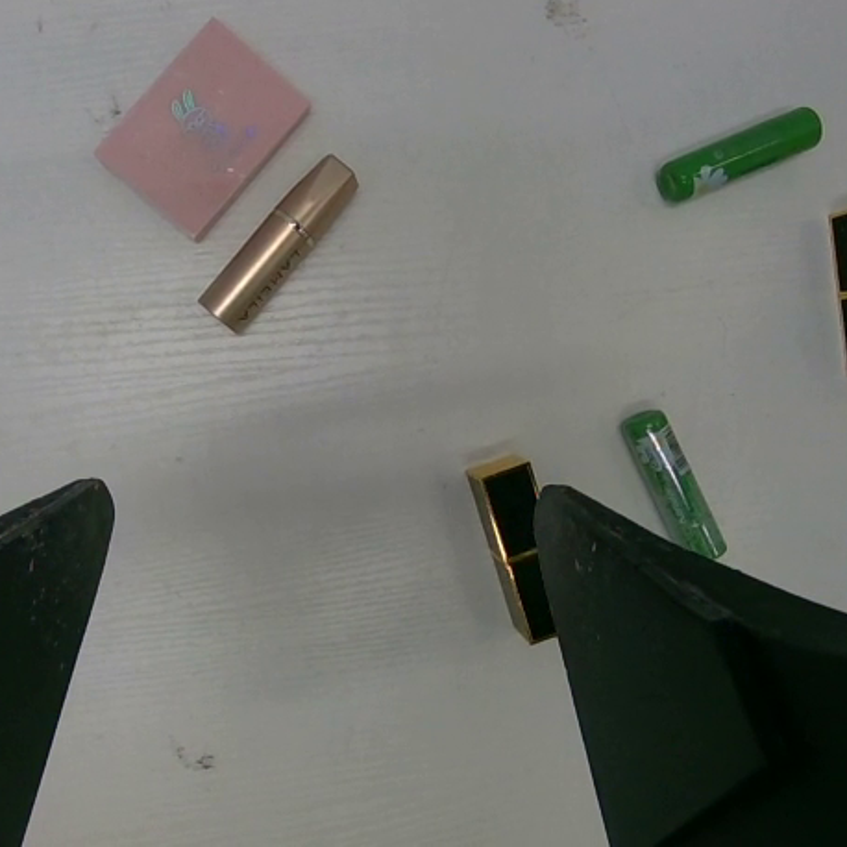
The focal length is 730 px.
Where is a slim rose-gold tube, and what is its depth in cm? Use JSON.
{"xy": [278, 241], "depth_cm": 28.2}
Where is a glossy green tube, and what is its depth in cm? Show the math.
Pixel: (740, 154)
Edge pixels: (659, 188), (819, 121)
Span in pixels = sqrt((819 - 659)**2 + (188 - 121)**2) = 173 px
True span ~ 7.2 cm
Distance = focal length * true span / span in pixels = 730 * 7.2 / 173 = 30.4 cm
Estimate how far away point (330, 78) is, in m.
0.298
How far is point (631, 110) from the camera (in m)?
0.310
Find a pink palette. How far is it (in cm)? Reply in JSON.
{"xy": [204, 126], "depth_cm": 28.6}
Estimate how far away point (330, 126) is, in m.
0.299
